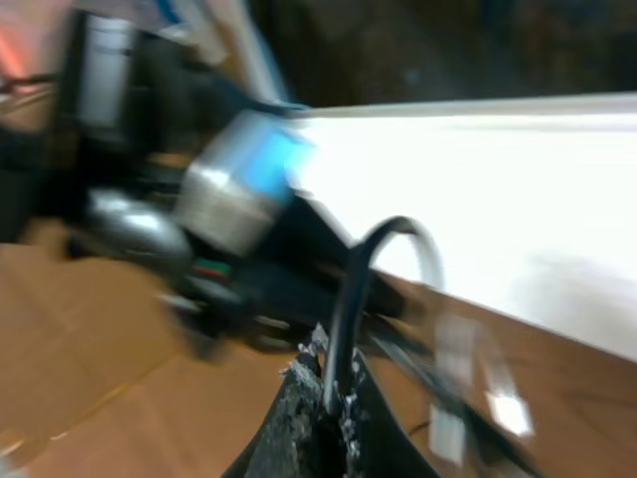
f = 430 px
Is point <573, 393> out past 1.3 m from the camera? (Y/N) N
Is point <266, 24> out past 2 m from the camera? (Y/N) N
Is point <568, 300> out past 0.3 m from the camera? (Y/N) Y
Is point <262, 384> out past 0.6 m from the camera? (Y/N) Y
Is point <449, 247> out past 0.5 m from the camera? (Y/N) Y
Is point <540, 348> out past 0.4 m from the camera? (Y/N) Y
